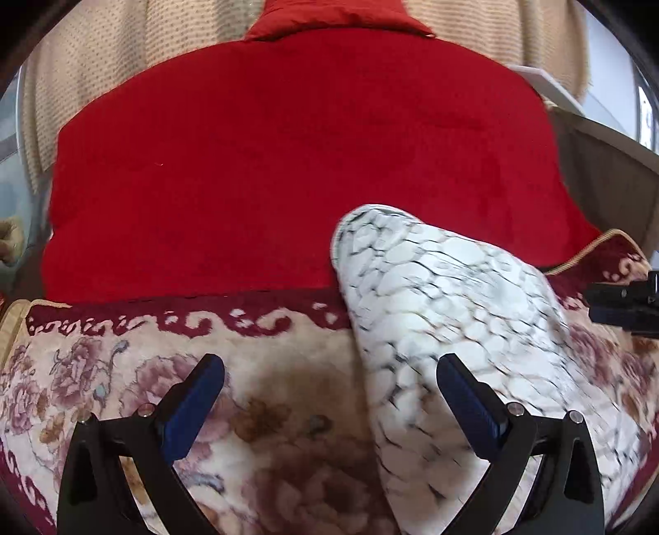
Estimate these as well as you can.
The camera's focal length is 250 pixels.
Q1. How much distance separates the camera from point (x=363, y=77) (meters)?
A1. 0.332 m

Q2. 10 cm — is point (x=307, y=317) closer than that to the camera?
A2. no

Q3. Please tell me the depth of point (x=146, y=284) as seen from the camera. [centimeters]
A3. 32.8 cm

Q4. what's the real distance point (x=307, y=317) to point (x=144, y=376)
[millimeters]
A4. 197 mm

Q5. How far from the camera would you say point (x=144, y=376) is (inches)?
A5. 8.1 in

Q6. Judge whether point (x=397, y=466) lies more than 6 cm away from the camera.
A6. yes

